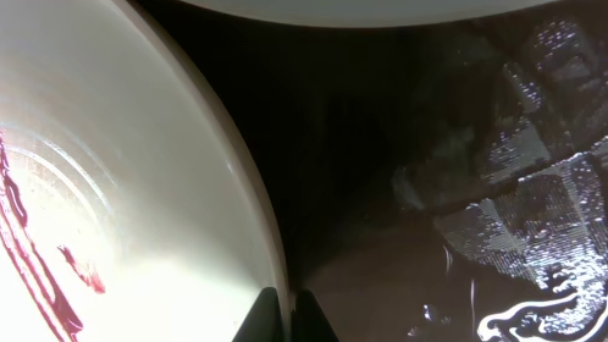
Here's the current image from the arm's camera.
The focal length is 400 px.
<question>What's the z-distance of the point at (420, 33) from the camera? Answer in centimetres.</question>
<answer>7.5 centimetres</answer>
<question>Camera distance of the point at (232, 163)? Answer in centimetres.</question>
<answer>9.0 centimetres</answer>
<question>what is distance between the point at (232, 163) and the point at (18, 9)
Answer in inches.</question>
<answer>2.6 inches</answer>
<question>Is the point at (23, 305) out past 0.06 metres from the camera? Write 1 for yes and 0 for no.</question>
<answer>1</answer>
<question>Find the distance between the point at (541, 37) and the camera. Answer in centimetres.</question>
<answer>7.1 centimetres</answer>
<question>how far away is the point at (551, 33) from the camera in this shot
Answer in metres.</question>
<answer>0.070 metres</answer>
